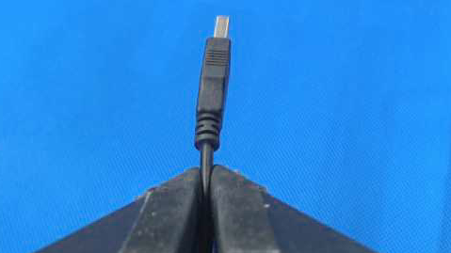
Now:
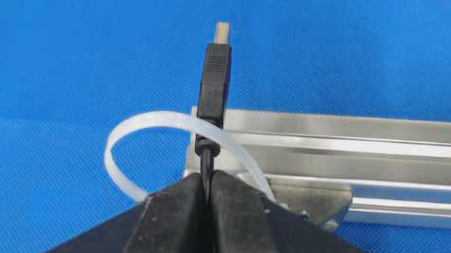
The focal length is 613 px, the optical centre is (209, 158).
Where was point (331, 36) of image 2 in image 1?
out of view
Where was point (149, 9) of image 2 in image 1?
out of view
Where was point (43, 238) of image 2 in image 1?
[378, 39]
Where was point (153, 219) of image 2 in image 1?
on the gripper
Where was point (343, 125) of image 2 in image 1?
out of view
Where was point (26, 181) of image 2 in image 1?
[363, 2]
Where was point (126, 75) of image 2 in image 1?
out of view
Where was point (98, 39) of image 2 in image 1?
out of view
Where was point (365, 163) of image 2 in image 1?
out of view
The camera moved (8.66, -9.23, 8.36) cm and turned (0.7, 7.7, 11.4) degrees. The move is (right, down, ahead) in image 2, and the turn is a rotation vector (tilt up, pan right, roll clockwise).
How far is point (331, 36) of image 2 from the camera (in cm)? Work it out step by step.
Match in image 1: out of view, so can't triangulate
Depth by eye ≈ 26.5 cm
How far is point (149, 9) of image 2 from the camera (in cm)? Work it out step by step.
Match in image 1: out of view, so can't triangulate
Depth by eye ≈ 27.5 cm
